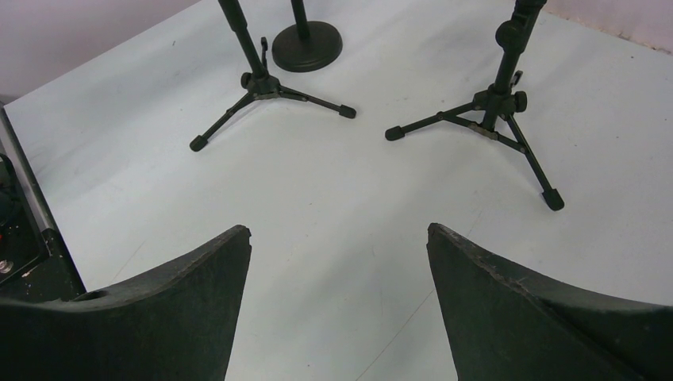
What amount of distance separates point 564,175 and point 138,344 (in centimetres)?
40.9

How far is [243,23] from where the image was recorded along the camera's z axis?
14.33 inches

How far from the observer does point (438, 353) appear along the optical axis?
286 mm

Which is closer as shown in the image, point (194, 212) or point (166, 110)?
point (194, 212)

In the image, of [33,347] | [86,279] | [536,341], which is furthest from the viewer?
[86,279]

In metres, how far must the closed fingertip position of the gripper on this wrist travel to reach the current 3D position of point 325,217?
0.221

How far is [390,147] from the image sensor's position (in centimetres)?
40.9

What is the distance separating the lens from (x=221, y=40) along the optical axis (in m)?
0.578

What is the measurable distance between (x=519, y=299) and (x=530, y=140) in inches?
14.65

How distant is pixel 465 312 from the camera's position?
106 mm

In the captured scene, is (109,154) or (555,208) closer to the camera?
(555,208)

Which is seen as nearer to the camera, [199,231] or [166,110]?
[199,231]

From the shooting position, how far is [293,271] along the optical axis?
0.342 m

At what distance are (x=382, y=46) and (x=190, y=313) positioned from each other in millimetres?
505

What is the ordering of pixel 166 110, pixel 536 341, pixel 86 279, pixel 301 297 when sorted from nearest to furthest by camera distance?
pixel 536 341, pixel 301 297, pixel 86 279, pixel 166 110

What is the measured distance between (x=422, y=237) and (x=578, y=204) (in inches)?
6.35

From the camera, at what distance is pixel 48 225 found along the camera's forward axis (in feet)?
1.341

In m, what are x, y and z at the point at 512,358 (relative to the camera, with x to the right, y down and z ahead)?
(0.040, 0.038, 0.078)

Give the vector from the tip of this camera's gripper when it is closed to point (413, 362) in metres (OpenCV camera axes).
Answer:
(0.063, 0.126, 0.136)

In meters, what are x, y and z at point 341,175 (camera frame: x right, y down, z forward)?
(0.003, -0.019, 0.396)

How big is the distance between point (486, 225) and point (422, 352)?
139mm

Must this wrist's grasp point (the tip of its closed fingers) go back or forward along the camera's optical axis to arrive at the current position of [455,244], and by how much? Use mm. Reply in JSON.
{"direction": "back", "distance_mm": 33}

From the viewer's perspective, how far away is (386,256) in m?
0.338

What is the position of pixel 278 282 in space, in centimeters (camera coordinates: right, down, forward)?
(-6.0, 9.0, 33.7)

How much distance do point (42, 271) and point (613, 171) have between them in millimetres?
627

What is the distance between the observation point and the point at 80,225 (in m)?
0.405

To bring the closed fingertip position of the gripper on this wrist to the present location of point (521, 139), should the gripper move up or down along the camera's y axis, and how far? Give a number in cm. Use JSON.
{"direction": "up", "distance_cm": 7.0}
